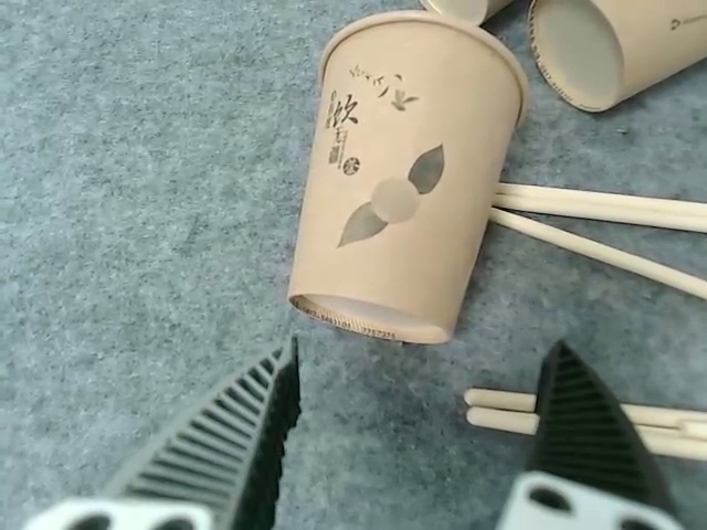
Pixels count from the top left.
Please report the distance between the lens and the paper cup located at column 404, row 189. Answer in inches. Digits only.
Answer:
5.1
What's the depth to the spot at column 203, row 195? Answer in inches. Digits only.
Answer:
7.5
If you stretched a string from the spot at column 229, row 295 straight to the paper cup located at column 404, row 189, how long would it be? Answer in inches. Digits only.
Answer:
3.0
Tell me how far into the scene the spot at column 204, row 198 sits, measured from the camera. Answer in inches. Digits only.
Answer:
7.5
what is distance of the spot at column 487, row 317 to the camera
Answer in inches. Digits only.
Answer:
6.3
please estimate depth for the spot at column 397, row 44
Answer in inches. Digits only.
Answer:
5.4
